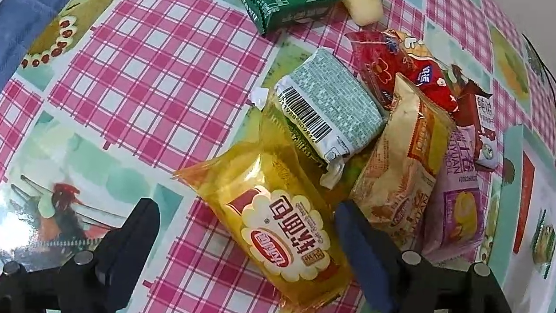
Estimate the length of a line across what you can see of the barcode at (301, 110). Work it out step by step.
Real size ≈ 3.4 cm
Edge pixels: (283, 89), (324, 136)
Apparent size = √((324 - 283)² + (136 - 89)²) = 62 px
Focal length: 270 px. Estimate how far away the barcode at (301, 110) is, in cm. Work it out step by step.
Distance from the camera = focal length × real size / apparent size = 270 × 3.4 / 62 = 14.8 cm
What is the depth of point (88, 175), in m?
0.142
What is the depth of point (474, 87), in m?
0.179
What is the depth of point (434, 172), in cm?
13.1
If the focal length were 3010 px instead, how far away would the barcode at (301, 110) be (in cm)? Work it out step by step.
Distance from the camera = focal length × real size / apparent size = 3010 × 3.4 / 62 = 165.1 cm
